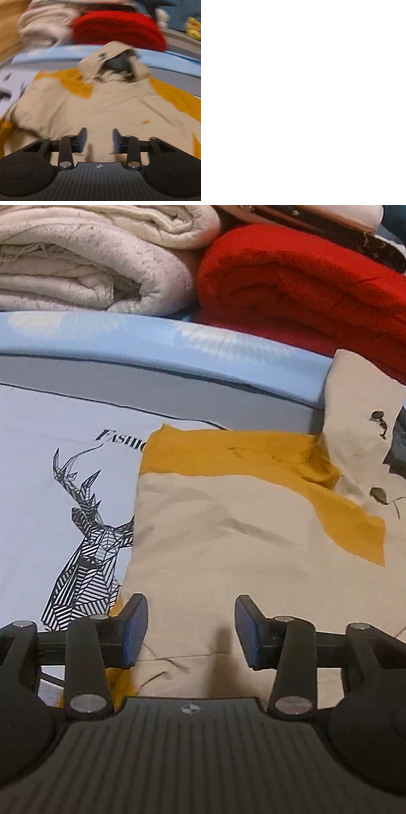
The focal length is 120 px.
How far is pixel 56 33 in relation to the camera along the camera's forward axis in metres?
0.618

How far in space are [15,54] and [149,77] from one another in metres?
1.126

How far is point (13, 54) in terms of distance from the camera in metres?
0.786

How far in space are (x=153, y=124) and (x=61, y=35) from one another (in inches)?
27.77

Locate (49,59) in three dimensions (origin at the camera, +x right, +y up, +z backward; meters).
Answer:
(-0.297, 0.244, -0.603)

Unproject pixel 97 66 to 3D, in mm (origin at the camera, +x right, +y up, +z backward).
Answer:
(-11, 115, -377)

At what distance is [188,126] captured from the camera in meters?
0.237

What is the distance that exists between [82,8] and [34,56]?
45.6cm

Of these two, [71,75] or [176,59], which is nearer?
[71,75]

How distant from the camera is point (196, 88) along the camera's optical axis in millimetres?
376

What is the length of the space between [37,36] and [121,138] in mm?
949

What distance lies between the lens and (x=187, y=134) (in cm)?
22.2

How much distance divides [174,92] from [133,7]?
1.910 feet

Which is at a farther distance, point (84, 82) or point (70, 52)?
point (70, 52)

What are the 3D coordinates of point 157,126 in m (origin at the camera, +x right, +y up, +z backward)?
(0.139, -0.062, -0.251)

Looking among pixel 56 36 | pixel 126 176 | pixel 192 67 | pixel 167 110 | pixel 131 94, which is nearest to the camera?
pixel 126 176

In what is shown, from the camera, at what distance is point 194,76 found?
0.453 meters

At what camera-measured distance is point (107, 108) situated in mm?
294

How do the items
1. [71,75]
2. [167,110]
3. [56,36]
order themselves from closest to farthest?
[167,110] < [71,75] < [56,36]

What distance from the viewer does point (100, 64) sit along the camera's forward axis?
0.376 meters

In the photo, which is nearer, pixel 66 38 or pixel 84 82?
pixel 84 82

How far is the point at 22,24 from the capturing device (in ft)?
2.316

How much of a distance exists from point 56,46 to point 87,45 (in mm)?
218
